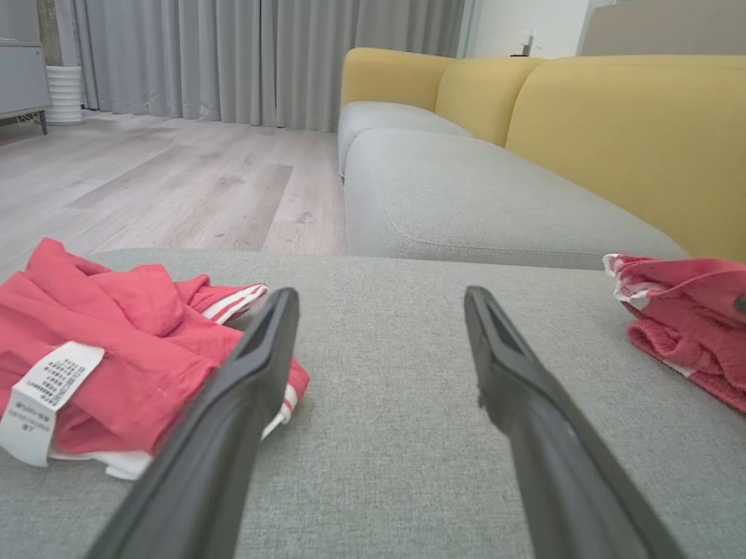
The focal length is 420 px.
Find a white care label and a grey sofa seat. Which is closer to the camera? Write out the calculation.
White care label: at (44, 389), depth ≈ 18.3 cm
Grey sofa seat: at (450, 199), depth ≈ 72.8 cm
Depths: 18.3 < 72.8
Answer: white care label
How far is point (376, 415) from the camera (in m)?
0.235
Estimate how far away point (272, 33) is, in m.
3.187
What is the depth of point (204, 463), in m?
0.061
